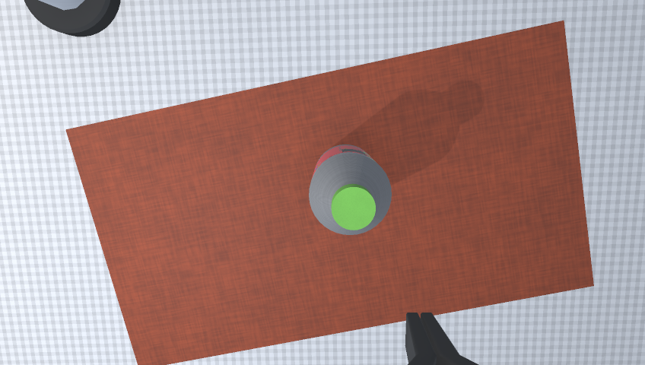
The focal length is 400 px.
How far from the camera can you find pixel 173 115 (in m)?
0.426

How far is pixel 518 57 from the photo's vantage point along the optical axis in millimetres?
409

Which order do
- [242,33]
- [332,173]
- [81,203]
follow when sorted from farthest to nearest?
[81,203] > [242,33] > [332,173]

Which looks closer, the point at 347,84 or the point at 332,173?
the point at 332,173

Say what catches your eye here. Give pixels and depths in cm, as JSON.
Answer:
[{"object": "bottle", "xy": [351, 196], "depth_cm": 27.2}]

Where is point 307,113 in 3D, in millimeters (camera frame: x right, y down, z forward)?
(-15, -72, 422)

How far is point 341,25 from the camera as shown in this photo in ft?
1.340

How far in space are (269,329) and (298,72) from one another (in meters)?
0.287

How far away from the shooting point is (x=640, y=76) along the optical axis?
410 millimetres

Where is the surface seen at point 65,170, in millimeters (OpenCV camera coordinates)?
(-278, -13, 438)

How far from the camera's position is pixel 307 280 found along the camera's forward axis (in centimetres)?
45.2

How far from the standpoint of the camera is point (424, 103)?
418mm

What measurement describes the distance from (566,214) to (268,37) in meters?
0.366

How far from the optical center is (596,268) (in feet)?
1.454

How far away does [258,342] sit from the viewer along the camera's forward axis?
0.465 m

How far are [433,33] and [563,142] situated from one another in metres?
0.177

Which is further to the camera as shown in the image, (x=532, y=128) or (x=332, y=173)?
(x=532, y=128)

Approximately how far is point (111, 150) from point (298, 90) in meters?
0.211
